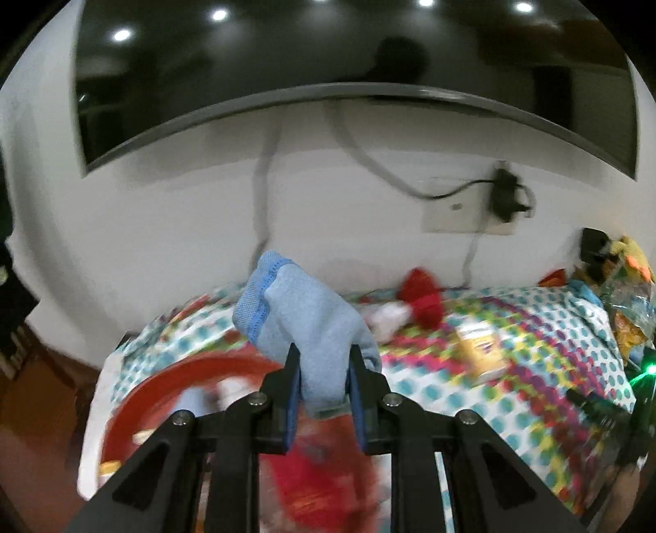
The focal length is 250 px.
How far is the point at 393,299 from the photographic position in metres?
0.404

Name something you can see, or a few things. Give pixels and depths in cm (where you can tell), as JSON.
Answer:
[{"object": "yellow box", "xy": [482, 349], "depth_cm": 27.5}, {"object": "red basin", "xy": [135, 393], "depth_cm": 23.8}, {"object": "dotted tablecloth", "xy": [533, 369], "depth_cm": 25.9}, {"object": "dark screen", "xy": [328, 61]}, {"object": "light blue cloth", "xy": [295, 303], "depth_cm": 12.1}]

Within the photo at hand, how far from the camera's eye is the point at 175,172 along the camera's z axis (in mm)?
321

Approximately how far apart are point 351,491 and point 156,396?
0.270m

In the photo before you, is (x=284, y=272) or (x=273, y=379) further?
(x=284, y=272)

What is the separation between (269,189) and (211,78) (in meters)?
0.186

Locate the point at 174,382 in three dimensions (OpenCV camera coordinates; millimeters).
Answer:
(-201, 134, 280)

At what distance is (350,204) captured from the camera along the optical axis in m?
0.347

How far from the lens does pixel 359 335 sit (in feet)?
0.389

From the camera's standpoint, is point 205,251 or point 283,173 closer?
point 283,173

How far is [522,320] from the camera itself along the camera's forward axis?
0.337m

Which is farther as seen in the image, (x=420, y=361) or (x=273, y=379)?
(x=420, y=361)

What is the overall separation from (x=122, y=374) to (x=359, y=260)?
62.6cm

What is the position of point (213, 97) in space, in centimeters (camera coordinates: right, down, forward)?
(-10.8, -18.2, 18.1)

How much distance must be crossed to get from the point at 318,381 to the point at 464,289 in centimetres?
40.7

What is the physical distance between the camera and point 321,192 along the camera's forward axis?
0.339 meters

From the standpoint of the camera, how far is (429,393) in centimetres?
26.8

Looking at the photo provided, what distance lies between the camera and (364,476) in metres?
0.177
